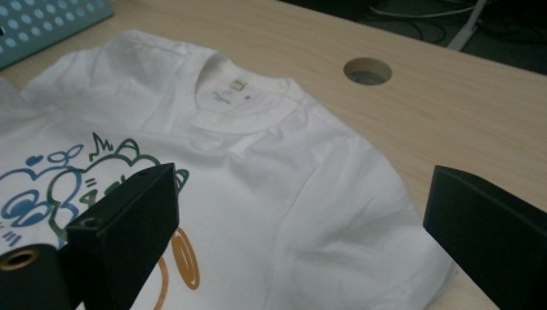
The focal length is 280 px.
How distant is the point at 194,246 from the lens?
0.18 m

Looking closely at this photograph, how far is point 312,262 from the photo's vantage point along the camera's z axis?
0.17 meters

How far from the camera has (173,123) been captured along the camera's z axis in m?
0.26

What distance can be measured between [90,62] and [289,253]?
323 millimetres

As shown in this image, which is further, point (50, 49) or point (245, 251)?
point (50, 49)

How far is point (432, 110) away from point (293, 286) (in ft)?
0.63

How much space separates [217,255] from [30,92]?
0.30m

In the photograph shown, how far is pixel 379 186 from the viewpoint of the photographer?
0.18 meters

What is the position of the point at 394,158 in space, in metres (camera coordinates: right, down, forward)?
(0.095, 0.002, 0.219)

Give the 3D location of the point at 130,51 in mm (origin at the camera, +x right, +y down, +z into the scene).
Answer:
(-155, -115, 305)

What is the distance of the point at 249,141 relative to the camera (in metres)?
0.24

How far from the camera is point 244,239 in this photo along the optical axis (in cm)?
18.5

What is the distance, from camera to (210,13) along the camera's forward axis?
1.296 feet

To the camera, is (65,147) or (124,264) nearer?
(124,264)

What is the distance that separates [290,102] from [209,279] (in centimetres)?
16.8

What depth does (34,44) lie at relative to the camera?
0.35m

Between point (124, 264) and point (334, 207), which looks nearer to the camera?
point (124, 264)

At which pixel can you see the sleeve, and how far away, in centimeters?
(348, 213), 18.6 centimeters
